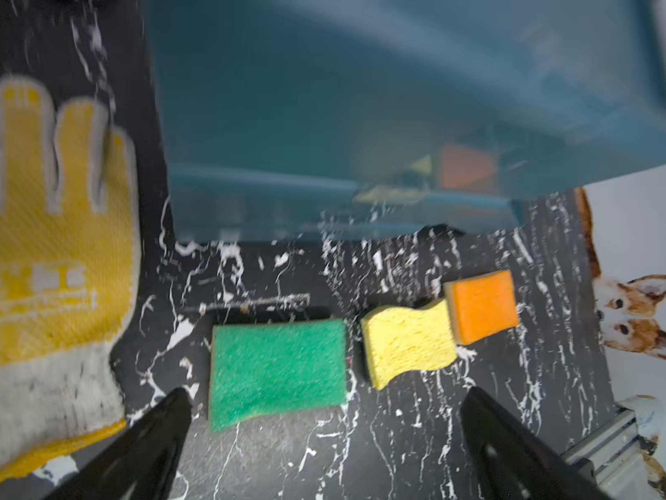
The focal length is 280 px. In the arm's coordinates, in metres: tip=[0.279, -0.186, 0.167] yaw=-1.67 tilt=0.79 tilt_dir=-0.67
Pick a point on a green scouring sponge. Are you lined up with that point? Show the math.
Green scouring sponge: pixel (280, 372)
Where the gripper would land if it went straight down: (242, 343)
Error right in the picture ≈ 0.032 m
Error up in the picture ≈ -0.025 m
Picture right, in the arm's axes = (cos(yaw), sin(yaw)) = (cos(-1.67), sin(-1.67)) = (-0.099, -0.995)
Picture up, in the arm's axes = (-sin(yaw), cos(yaw)) = (0.995, -0.099)
Move = error right * picture right + error up * picture up = 0.032 * (-0.099, -0.995) + (-0.025) * (0.995, -0.099) = (-0.028, -0.029) m
New position = tip + move = (0.279, -0.186) + (-0.028, -0.029) = (0.251, -0.215) m
Distance to move = sqrt((-0.028)^2 + (-0.029)^2) = 0.040 m
Lined up (within 0.02 m)? 0.040 >= 0.02, so no
